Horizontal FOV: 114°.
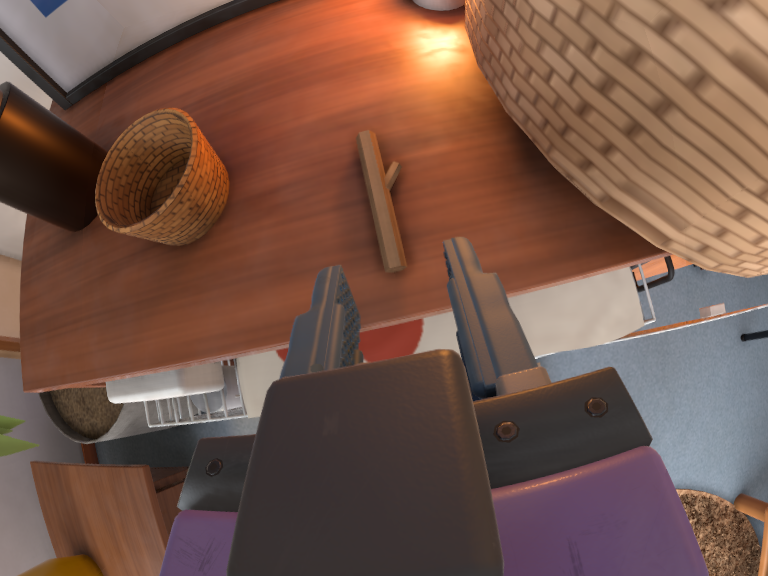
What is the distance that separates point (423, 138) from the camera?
0.26 meters

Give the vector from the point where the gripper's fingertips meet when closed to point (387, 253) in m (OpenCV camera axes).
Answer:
(-0.004, -0.018, 0.075)

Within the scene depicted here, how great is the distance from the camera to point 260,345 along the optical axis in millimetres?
246

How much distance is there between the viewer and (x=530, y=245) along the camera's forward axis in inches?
9.28

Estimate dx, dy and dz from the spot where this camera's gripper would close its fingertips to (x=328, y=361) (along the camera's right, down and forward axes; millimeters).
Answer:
(-22, 24, -50)

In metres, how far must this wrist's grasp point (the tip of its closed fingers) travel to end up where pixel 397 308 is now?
0.08

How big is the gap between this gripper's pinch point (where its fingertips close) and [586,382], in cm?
10.0

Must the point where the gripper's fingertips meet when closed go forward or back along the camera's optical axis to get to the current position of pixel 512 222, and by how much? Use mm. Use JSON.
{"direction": "forward", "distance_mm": 82}

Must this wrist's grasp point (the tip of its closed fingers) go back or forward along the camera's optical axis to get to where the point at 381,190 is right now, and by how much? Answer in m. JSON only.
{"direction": "forward", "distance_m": 0.083}

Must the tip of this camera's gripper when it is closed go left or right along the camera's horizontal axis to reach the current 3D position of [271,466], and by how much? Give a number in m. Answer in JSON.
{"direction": "left", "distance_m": 0.021}

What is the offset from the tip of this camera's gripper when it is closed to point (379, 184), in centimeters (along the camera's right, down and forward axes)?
(-0.9, -6.3, 8.4)

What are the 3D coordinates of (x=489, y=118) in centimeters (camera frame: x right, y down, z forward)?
(7.7, -12.4, 25.6)

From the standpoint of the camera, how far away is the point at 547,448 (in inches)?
2.30

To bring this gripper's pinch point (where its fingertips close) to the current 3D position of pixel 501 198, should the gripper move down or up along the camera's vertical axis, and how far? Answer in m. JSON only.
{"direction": "up", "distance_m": 0.056}

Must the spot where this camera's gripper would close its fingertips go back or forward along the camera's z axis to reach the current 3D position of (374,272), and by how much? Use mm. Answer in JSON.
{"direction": "forward", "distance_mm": 87}

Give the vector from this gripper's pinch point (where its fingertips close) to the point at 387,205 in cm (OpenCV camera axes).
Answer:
(-0.4, -4.9, 8.1)

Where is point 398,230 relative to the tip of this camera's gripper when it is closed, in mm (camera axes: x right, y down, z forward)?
(3, -33, 83)

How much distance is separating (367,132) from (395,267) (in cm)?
9.8
